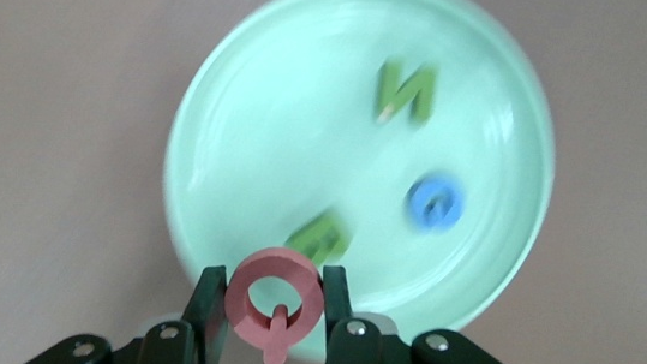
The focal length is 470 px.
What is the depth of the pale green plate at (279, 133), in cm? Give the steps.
True span ≈ 19.4 cm
Edges: (183, 97), (548, 196)
Apparent span = √((548 − 183)² + (196 − 97)²) = 378 px
Depth = focal length × true span ÷ apparent span = 470 × 19.4 ÷ 378 = 24.1 cm
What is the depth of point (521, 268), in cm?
27.8
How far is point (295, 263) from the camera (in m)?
0.15
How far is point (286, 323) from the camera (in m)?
0.15
